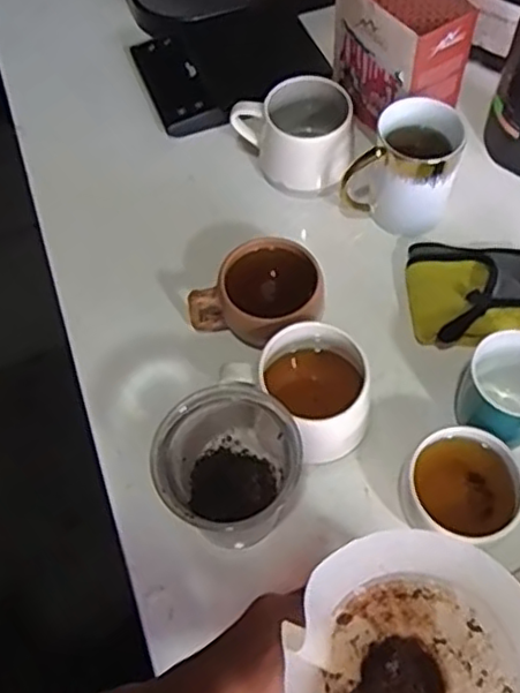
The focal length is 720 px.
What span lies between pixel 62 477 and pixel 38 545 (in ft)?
0.47

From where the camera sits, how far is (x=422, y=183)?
57.1 centimetres

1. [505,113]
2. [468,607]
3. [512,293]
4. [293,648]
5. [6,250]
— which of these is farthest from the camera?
[6,250]

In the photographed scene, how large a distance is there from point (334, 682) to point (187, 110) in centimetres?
52.2

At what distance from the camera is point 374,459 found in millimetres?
544

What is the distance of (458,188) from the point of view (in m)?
0.66

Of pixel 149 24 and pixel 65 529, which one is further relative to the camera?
pixel 65 529

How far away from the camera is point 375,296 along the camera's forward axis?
2.007ft

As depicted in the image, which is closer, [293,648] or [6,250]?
[293,648]

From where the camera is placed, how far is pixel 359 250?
2.118 ft

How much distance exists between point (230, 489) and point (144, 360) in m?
0.14

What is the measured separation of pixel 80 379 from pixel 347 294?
237 mm

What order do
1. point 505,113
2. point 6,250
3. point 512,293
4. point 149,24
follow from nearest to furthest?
point 512,293, point 505,113, point 149,24, point 6,250

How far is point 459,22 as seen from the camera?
549 millimetres

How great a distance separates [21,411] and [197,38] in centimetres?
106.4

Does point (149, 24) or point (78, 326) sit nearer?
point (78, 326)

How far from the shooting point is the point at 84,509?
1490 millimetres

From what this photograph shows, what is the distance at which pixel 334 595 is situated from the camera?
1.105 feet

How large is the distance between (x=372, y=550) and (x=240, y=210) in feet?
1.32

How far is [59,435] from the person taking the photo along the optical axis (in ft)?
5.15

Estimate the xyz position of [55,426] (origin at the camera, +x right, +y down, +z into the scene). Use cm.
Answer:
(-43.8, 17.0, 157.4)

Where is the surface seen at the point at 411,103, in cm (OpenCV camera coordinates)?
(12.3, -19.8, 57.1)

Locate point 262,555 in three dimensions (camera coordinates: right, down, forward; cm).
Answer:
(0.2, 14.6, 51.6)
